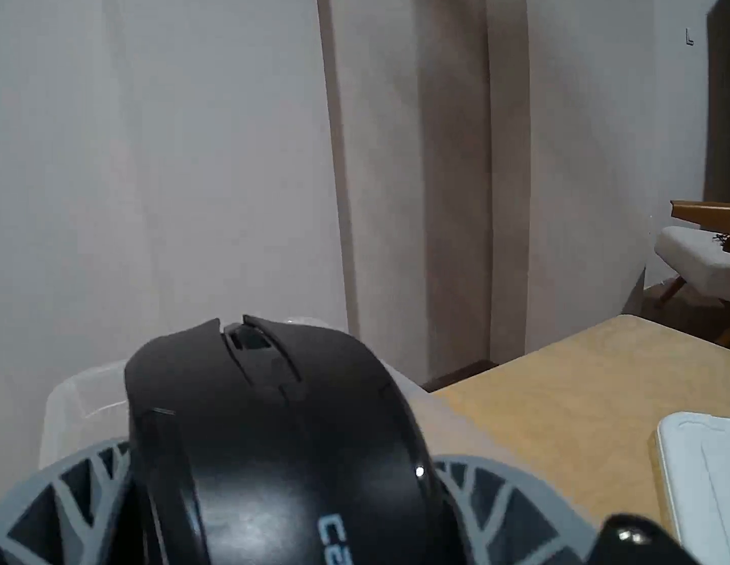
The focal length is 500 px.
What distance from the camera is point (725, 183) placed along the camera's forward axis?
314.7 centimetres

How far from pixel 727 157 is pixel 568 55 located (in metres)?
2.100

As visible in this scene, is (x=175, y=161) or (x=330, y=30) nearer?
(x=175, y=161)

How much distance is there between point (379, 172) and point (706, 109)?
7.875 ft

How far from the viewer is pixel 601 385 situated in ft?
1.855

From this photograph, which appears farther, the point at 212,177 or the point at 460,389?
the point at 212,177

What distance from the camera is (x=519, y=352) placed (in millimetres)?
2027

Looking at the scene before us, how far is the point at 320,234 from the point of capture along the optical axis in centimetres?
139.1

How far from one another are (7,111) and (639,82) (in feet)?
7.482

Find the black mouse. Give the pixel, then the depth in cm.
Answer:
[274,528], 7.3 cm

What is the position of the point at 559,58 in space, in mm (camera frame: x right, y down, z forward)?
(690, -785, 1740)

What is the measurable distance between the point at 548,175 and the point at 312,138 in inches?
37.71

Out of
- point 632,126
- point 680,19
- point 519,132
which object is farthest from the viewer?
point 680,19

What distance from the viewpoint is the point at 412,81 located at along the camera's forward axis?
1668 mm

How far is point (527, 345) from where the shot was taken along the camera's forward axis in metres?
2.000

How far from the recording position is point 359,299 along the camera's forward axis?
1752 millimetres

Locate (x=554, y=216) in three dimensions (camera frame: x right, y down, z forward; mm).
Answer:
(718, -252, 1907)

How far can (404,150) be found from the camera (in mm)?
1714
